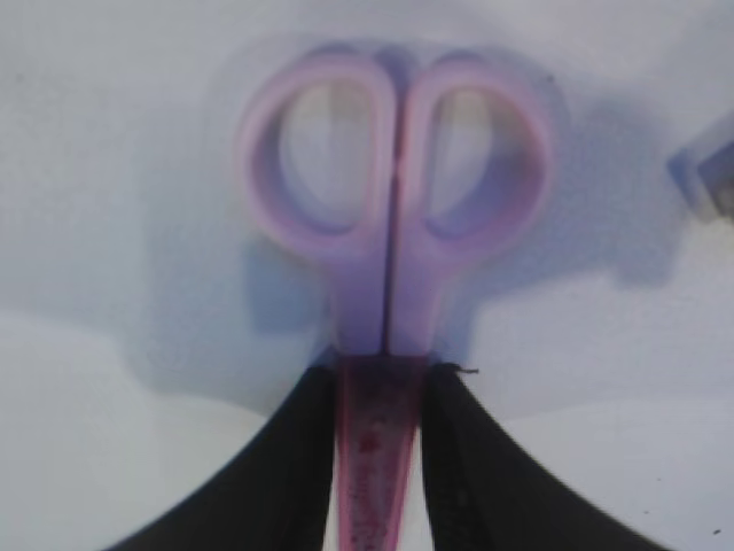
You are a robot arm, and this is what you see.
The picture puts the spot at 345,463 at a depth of five inches.
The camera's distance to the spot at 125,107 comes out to four inches.
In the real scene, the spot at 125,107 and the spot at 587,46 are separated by three inches, point to point.
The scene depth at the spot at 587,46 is four inches.
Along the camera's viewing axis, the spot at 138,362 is five inches out.
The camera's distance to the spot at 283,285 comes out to four inches.
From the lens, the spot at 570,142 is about four inches away.
